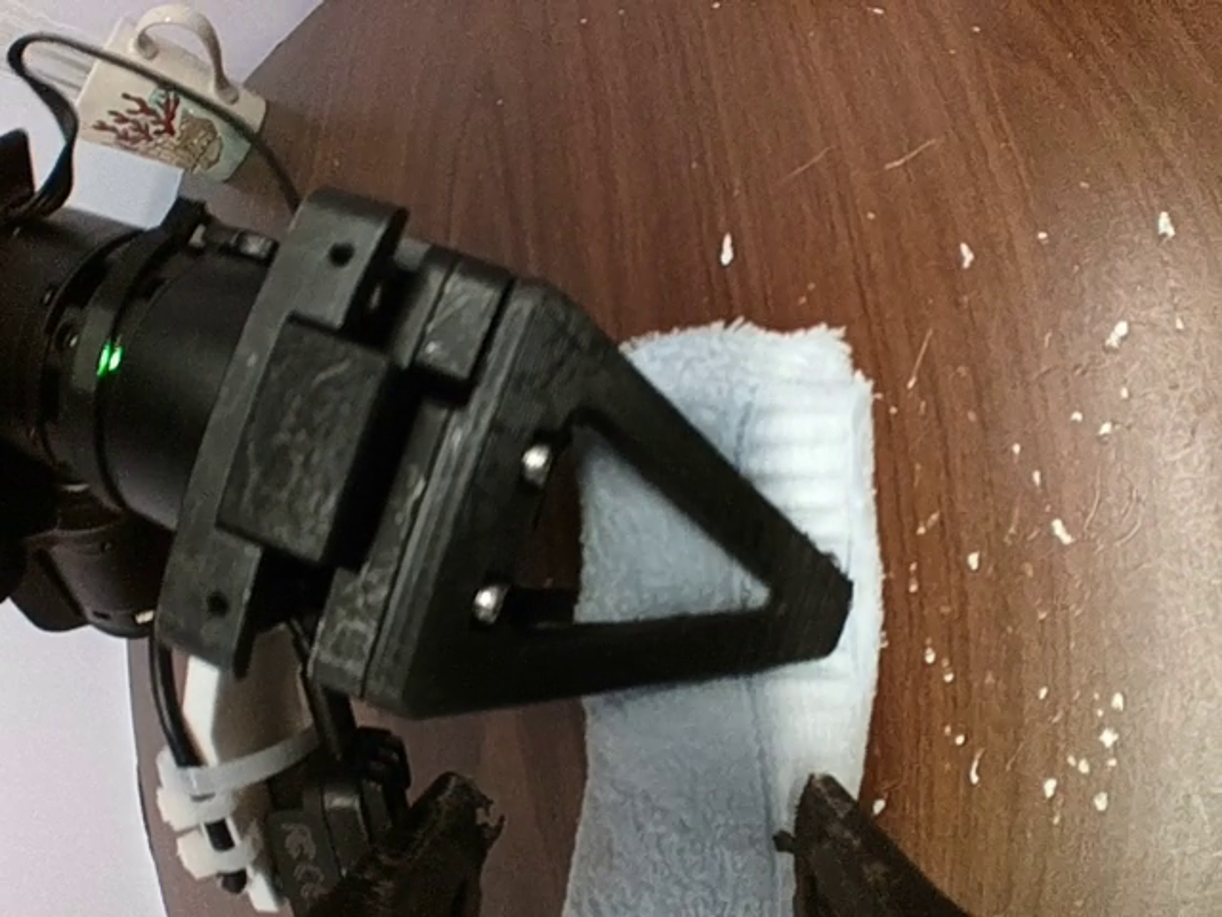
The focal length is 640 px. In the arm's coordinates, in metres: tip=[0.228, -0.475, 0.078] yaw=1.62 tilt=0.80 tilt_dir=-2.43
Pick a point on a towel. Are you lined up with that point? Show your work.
Towel: at (701, 768)
Where the gripper would land if lowered straight down: (711, 770)
Gap right in the image ≈ -0.003 m
Gap up in the image ≈ 0.000 m
Image right, in the arm's axes = (cos(yaw), sin(yaw)) = (cos(1.62), sin(1.62)) = (-0.049, 0.999)
Image up, in the arm's axes = (-sin(yaw), cos(yaw)) = (-0.999, -0.049)
Move = gap right × image right + gap up × image up = -0.003 × (-0.049, 0.999) + 0.000 × (-0.999, -0.049) = (0.000, -0.003) m
Target = tip + move = (0.228, -0.475) + (0.000, -0.003) = (0.228, -0.478) m
Distance to move = √(0.000² + (-0.003)²) = 0.003 m
Lined up (within 0.02 m)? 0.003 < 0.02, so yes
